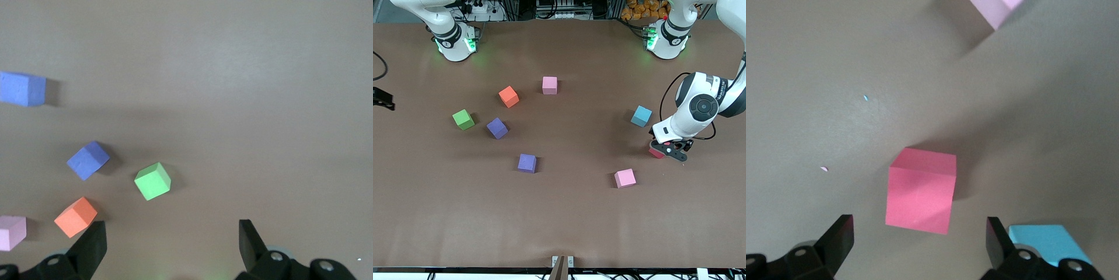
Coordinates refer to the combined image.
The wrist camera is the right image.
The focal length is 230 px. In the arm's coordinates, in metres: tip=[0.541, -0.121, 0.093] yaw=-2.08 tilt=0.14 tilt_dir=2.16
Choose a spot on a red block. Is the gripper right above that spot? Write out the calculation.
Red block: at (921, 189)
Spot straight below the gripper: (925, 203)
Error right in the picture ≈ -0.003 m
Error up in the picture ≈ 0.012 m
Picture right, in the arm's axes = (cos(yaw), sin(yaw)) = (cos(-2.08), sin(-2.08)) = (-0.487, -0.873)
Picture up, in the arm's axes = (-sin(yaw), cos(yaw)) = (0.873, -0.487)
Move = error right * picture right + error up * picture up = -0.003 * (-0.487, -0.873) + 0.012 * (0.873, -0.487) = (0.012, -0.003) m
Target = tip + move = (0.541, -0.121) + (0.012, -0.003) = (0.553, -0.124) m
Distance to move = sqrt(0.012^2 + (-0.003)^2) = 0.012 m
Lined up (within 0.02 m)? 0.012 < 0.02, so yes
